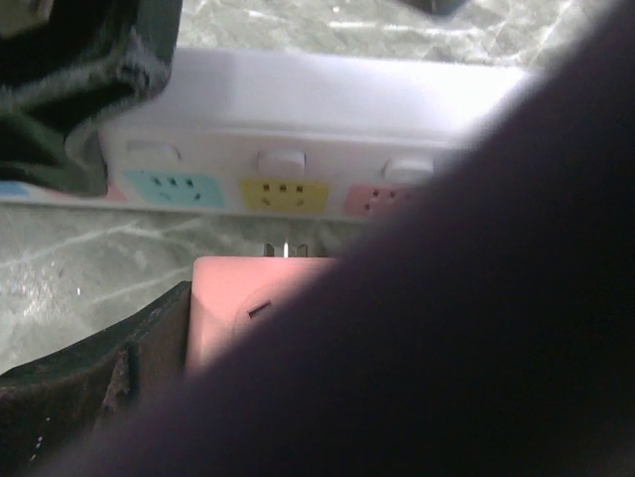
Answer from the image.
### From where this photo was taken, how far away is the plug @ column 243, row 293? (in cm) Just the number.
13.1

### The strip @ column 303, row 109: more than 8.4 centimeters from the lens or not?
Yes.

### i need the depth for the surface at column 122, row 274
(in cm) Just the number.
19.3

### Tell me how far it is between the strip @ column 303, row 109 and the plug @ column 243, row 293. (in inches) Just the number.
2.3

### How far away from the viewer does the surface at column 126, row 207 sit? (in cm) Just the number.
18.4

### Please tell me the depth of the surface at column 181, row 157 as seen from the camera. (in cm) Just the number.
13.9

